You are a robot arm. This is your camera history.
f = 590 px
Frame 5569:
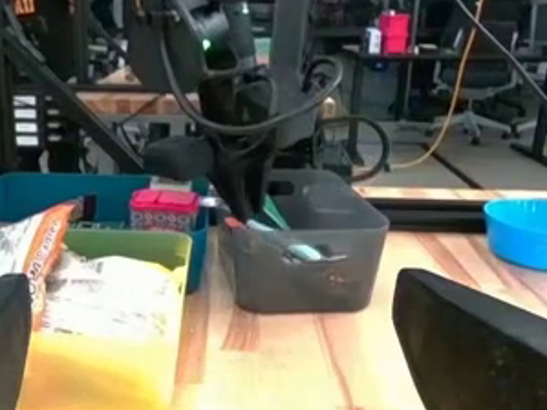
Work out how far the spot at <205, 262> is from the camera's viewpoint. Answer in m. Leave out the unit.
0.635
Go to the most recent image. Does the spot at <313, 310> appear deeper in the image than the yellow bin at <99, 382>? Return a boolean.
True
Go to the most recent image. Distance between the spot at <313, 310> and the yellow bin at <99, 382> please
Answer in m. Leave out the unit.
0.222
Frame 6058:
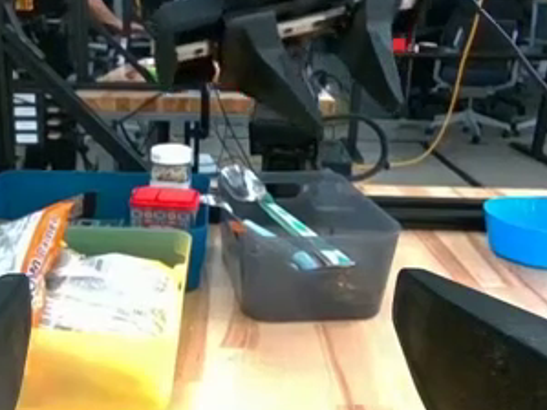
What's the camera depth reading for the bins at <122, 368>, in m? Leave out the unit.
0.357
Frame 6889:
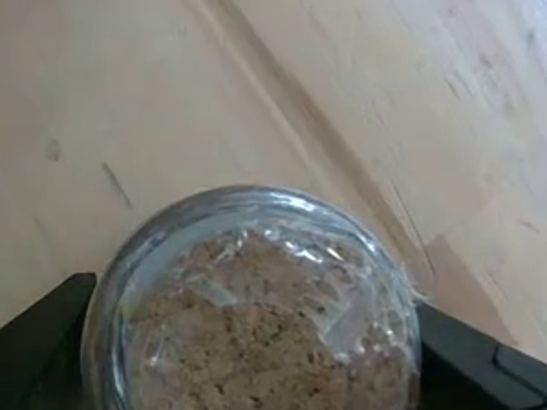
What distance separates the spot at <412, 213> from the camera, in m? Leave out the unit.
0.130
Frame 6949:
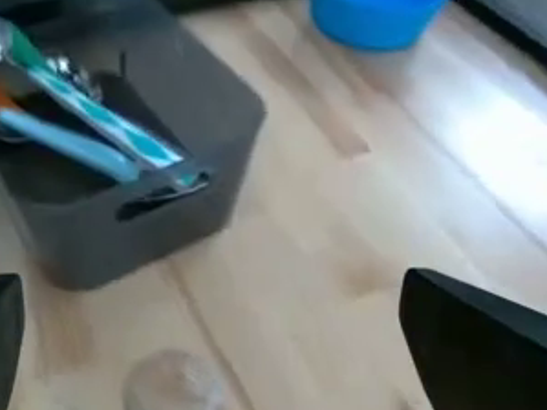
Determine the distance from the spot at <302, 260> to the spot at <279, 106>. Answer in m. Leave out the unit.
0.140
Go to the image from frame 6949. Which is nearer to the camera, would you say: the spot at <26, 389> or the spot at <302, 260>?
spot at <26, 389>
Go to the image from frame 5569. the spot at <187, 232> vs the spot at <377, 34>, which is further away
spot at <377, 34>
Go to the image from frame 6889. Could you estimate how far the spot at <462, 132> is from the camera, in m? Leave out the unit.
0.135
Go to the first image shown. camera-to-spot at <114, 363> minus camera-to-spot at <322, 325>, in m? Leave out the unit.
-0.177
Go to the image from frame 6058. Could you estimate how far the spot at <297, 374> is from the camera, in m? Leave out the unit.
0.452
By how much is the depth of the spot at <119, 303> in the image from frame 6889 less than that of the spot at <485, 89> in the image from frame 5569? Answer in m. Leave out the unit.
4.165
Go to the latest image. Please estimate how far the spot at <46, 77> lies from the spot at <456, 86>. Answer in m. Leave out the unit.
0.314
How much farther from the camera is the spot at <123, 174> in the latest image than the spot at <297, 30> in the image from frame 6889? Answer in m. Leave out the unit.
0.205
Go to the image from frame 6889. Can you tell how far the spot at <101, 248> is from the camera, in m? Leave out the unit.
0.113
